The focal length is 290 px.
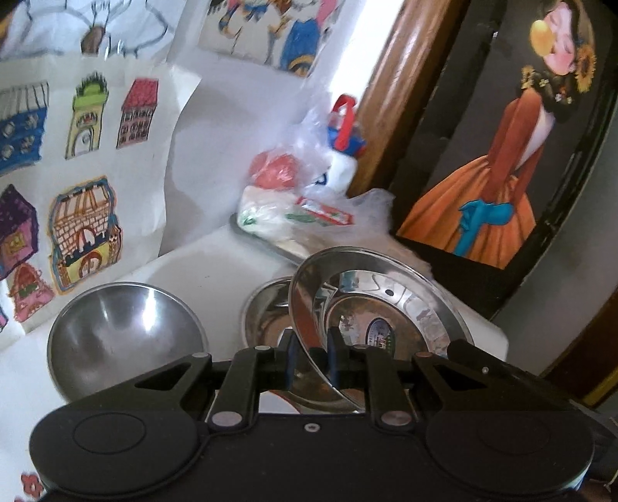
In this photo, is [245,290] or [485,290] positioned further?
[485,290]

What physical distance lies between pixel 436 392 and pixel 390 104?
497 mm

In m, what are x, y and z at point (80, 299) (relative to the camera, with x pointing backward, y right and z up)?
(-0.172, -0.181, -0.026)

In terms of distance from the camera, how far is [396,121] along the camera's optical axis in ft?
1.488

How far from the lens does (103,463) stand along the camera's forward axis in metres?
0.036

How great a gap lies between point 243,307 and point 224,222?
0.187 meters

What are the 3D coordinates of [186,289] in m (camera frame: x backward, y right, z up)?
(-0.291, -0.135, -0.025)

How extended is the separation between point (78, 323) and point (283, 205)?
0.917ft

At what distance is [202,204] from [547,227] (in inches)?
49.82

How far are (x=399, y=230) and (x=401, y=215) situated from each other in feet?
0.170

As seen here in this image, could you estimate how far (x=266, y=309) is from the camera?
28.0cm

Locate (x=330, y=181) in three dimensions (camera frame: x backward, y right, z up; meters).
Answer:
(-0.440, 0.030, 0.133)

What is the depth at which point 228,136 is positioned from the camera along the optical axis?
32.3 cm

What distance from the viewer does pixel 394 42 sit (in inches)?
14.82

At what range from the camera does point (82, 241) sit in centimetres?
19.8

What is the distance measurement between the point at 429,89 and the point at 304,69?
1.246 feet

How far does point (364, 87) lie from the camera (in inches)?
17.36

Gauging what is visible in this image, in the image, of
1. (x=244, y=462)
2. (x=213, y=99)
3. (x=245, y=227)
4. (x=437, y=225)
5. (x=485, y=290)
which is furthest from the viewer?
(x=485, y=290)

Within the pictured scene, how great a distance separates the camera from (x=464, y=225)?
84.2 centimetres

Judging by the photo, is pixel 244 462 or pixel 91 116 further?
pixel 91 116

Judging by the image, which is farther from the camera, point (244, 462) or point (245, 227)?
point (245, 227)

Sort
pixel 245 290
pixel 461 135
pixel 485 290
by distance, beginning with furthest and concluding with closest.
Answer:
pixel 485 290
pixel 461 135
pixel 245 290

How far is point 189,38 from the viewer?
0.587ft
